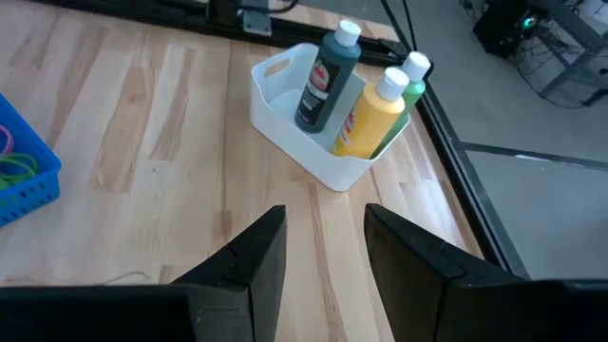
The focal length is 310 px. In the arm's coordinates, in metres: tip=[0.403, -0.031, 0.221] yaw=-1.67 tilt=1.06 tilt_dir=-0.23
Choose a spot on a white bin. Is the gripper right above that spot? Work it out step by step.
White bin: pixel (284, 123)
Going straight down, the gripper lands: below the image
Error right in the image ~ 0.005 m
Error up in the image ~ 0.238 m
Image right, in the arm's axes = (cos(yaw), sin(yaw)) = (cos(-1.67), sin(-1.67)) = (-0.099, -0.995)
Image up, in the arm's axes = (-sin(yaw), cos(yaw)) = (0.995, -0.099)
Move = error right * image right + error up * image up = 0.005 * (-0.099, -0.995) + 0.238 * (0.995, -0.099) = (0.236, -0.029) m
New position = tip + move = (0.403, -0.031) + (0.236, -0.029) = (0.639, -0.060) m
Length of the move = sqrt(0.236**2 + (-0.029)**2) = 0.238 m
Lined up (within 0.02 m)? 0.238 >= 0.02, so no
